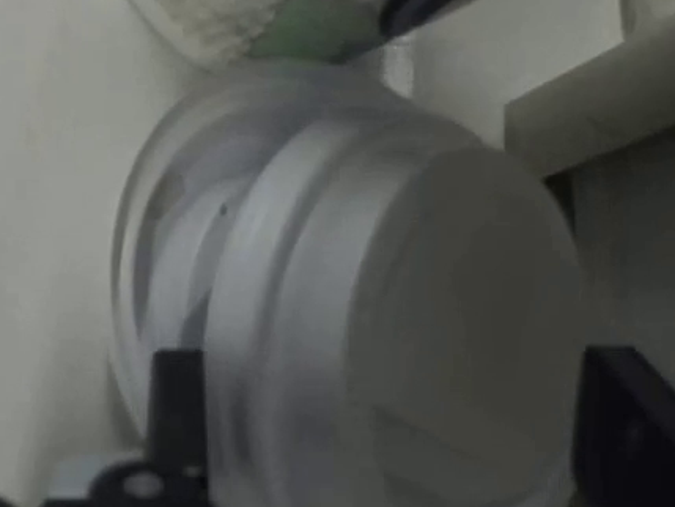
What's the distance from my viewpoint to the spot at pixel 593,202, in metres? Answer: About 0.243 metres
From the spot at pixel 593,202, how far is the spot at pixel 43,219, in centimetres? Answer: About 11.7 centimetres
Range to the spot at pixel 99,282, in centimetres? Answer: About 18.5 centimetres
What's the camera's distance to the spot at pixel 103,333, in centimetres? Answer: About 18.3 centimetres
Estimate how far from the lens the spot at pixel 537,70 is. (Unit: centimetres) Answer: About 26.6 centimetres
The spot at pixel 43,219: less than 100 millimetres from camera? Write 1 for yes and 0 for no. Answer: 0
